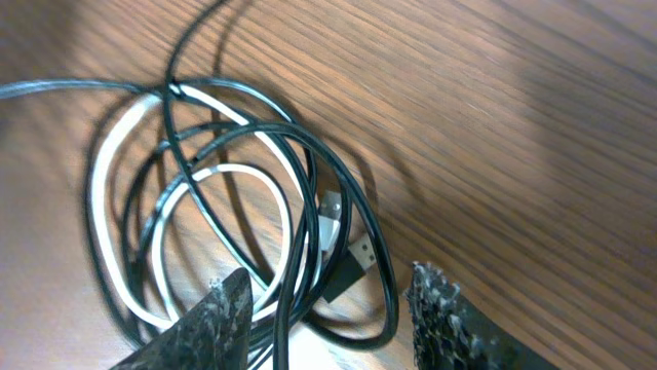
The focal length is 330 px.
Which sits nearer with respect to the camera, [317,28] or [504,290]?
[504,290]

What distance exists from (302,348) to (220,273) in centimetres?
5.3

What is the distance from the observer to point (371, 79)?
0.560 feet

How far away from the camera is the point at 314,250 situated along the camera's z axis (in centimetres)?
15.0

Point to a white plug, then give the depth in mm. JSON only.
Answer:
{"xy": [329, 220], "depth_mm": 157}

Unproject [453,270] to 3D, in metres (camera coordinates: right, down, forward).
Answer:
(0.056, 0.038, 0.145)

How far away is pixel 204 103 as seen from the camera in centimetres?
18.3

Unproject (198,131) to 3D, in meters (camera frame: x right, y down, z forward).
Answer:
(-0.069, -0.029, 0.182)

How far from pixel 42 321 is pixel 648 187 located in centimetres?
29.7

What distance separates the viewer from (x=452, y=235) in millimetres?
148

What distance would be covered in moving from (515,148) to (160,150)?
0.596 ft

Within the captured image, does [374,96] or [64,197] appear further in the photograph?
[64,197]

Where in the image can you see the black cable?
(309, 145)

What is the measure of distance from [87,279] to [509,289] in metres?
0.209

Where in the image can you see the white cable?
[269, 183]

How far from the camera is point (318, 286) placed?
0.486ft

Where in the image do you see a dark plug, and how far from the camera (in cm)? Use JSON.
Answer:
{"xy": [354, 261], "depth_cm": 15.1}

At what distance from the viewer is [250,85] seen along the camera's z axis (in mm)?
180

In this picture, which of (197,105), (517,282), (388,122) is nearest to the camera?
(517,282)

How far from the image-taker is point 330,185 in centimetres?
16.3

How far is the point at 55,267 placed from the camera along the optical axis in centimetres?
18.2

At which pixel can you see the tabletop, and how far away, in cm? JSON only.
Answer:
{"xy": [513, 123], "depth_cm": 15.3}
